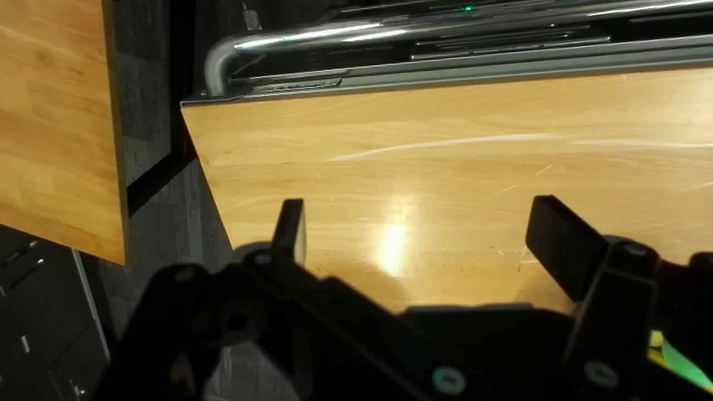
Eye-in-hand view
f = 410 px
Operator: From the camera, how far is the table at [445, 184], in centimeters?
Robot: 46.3 cm
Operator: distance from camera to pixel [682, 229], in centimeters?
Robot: 42.0 cm
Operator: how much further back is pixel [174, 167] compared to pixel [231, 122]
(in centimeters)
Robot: 73.6 cm
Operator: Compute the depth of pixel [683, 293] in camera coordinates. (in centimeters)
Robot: 10.7 cm
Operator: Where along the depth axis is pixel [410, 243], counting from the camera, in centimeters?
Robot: 51.3 cm
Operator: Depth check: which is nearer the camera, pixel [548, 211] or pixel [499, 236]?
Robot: Pixel [548, 211]
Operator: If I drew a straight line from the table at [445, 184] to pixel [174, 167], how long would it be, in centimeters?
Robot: 100.7 cm
